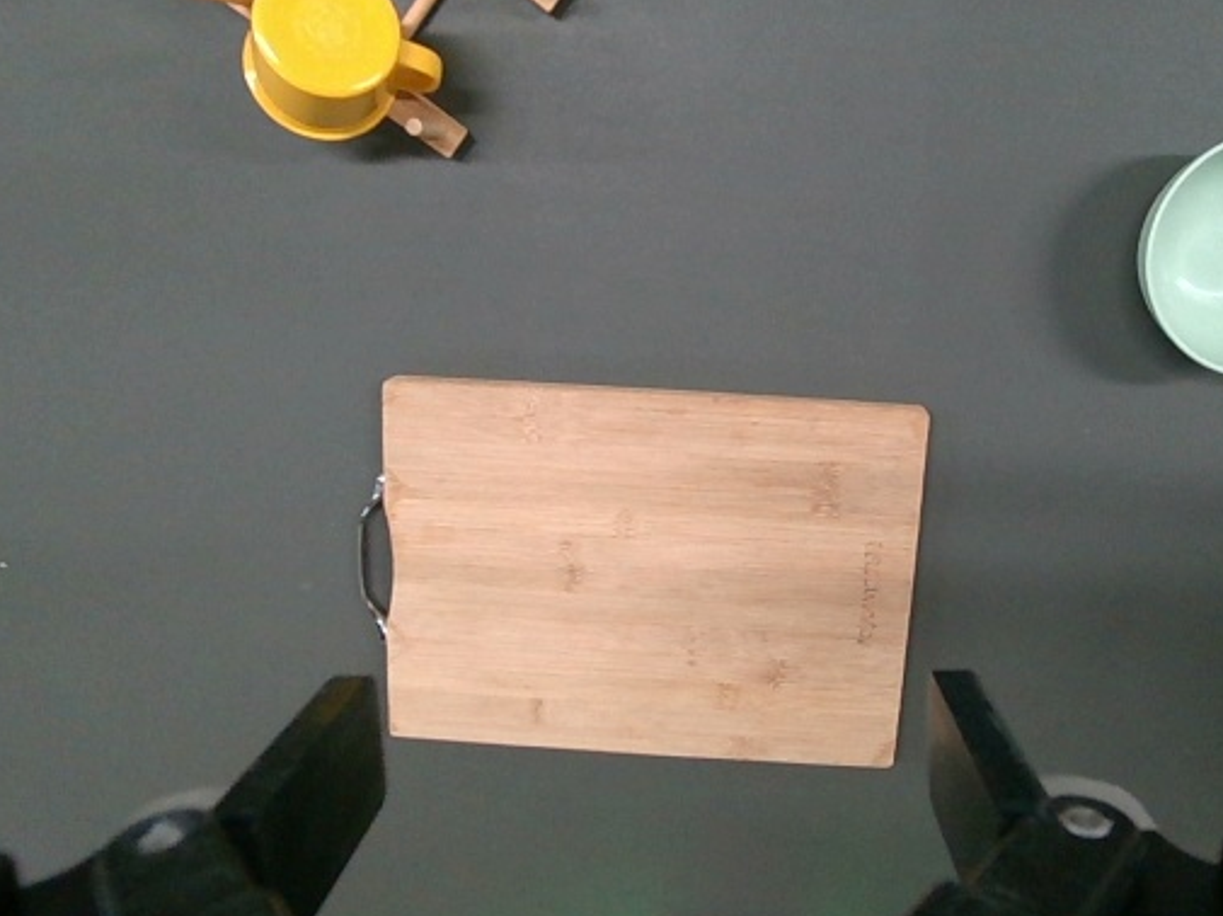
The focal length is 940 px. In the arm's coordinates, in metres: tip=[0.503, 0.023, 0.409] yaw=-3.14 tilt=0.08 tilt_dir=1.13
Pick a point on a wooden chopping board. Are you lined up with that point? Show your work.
Wooden chopping board: pixel (655, 568)
Where the gripper would land: (722, 373)
Gap right in the picture ~ -0.043 m
Gap up in the picture ~ -0.120 m
Picture right, in the arm's axes = (cos(yaw), sin(yaw)) = (cos(-3.14), sin(-3.14)) = (-1.000, -0.002)
Picture up, in the arm's axes = (-sin(yaw), cos(yaw)) = (0.002, -1.000)
Move = gap right * picture right + gap up * picture up = -0.043 * (-1.000, -0.002) + (-0.120) * (0.002, -1.000) = (0.043, 0.120) m
Target = tip + move = (0.503, 0.023) + (0.043, 0.120) = (0.546, 0.143) m
Length of the move = sqrt(0.043**2 + 0.120**2) = 0.127 m
Lined up (within 0.02 m)? 0.127 >= 0.02, so no
